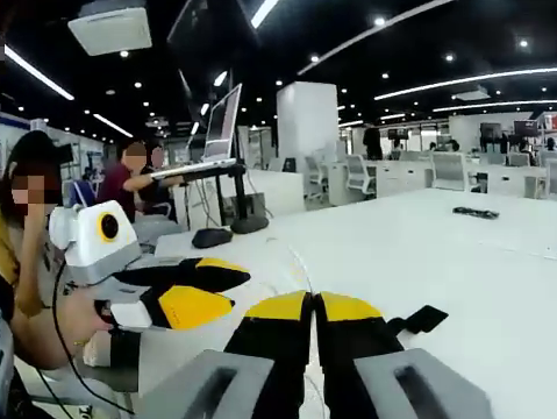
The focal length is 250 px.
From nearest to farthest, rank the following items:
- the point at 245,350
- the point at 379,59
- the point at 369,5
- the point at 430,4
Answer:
the point at 245,350 < the point at 430,4 < the point at 369,5 < the point at 379,59

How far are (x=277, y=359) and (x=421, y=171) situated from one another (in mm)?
2976

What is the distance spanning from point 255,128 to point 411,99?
3885 mm

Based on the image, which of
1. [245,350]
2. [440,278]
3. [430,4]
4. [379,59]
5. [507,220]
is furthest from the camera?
[379,59]

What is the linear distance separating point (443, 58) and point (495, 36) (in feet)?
4.175

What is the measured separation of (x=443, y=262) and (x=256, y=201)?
2.052m

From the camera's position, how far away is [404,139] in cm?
467.5

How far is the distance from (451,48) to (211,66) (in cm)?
419.0

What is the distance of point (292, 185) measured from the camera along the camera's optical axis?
94.74 inches

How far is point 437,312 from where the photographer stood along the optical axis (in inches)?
8.88

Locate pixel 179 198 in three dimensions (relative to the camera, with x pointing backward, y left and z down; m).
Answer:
(-1.944, 0.830, -0.078)

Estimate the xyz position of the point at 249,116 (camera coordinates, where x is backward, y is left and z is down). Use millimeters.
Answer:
(-5744, 761, -2251)

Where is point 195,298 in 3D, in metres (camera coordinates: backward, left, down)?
(-0.153, 0.057, 0.060)

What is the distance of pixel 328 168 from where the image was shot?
13.624 ft

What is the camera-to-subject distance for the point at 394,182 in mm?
2881

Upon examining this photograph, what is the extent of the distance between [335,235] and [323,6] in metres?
3.210

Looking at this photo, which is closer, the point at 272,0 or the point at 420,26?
the point at 272,0

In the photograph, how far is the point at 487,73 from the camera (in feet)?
9.792

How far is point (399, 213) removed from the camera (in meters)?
0.687

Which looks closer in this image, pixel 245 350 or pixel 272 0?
pixel 245 350

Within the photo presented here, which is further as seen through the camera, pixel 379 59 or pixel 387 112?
pixel 387 112

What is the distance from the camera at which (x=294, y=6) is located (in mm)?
2367

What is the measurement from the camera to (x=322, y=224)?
0.670 m
